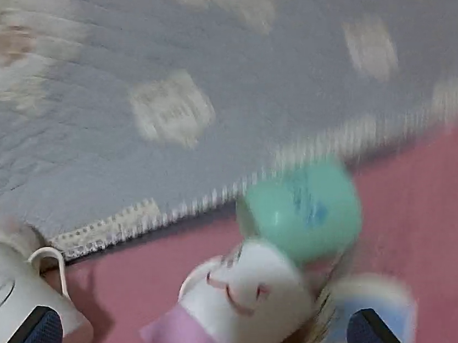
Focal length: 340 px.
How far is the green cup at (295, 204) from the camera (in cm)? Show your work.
Real size ≈ 7.6 cm
Endpoints: (285, 173), (315, 259)
Apparent size = √((315 - 285)² + (259 - 173)²) = 91 px
Distance from the camera = focal length × real size / apparent size = 340 × 7.6 / 91 = 28.4 cm
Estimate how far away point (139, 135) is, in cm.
38.1
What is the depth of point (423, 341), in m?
0.218
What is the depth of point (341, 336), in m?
0.183
